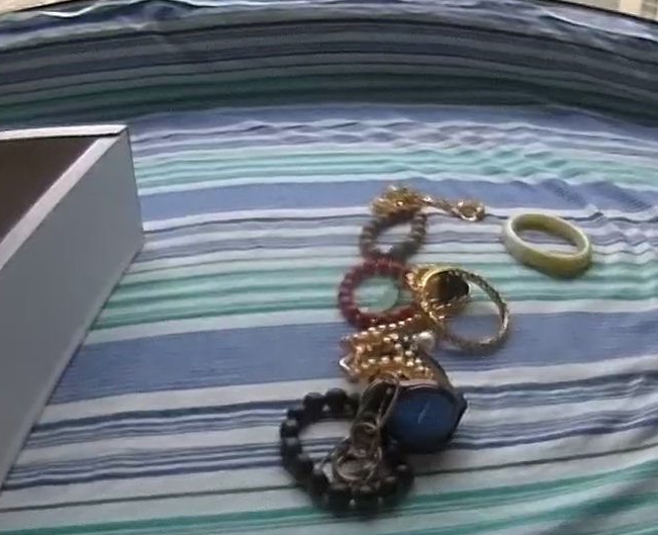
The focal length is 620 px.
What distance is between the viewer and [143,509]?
279 mm

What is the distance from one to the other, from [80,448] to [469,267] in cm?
30.3

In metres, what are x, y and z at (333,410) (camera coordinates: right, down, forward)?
(0.002, 0.078, 0.338)

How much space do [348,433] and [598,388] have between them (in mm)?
168

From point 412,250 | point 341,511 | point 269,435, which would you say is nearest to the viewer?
point 341,511

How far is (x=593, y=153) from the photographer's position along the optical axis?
68.4 cm

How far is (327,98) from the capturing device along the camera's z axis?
75.4 cm

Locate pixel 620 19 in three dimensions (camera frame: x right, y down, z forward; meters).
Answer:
(0.452, -0.413, 0.857)

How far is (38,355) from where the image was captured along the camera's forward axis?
1.063 ft

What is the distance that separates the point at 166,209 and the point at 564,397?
0.35 meters

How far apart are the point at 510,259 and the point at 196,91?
0.43 meters

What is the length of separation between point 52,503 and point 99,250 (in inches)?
7.00

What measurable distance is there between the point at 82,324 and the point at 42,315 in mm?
55

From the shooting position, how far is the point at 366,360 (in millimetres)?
348

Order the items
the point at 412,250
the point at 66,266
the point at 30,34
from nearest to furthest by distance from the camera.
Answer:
the point at 66,266 < the point at 412,250 < the point at 30,34

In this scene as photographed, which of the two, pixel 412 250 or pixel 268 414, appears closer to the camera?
pixel 268 414

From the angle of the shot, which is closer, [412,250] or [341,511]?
[341,511]

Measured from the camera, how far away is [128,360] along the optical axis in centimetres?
36.7

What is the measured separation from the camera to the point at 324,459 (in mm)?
309

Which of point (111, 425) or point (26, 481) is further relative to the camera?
point (111, 425)

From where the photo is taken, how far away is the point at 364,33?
736mm

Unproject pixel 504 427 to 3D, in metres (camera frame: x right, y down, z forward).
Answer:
(0.100, 0.086, 0.335)

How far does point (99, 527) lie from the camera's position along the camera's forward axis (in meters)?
0.27
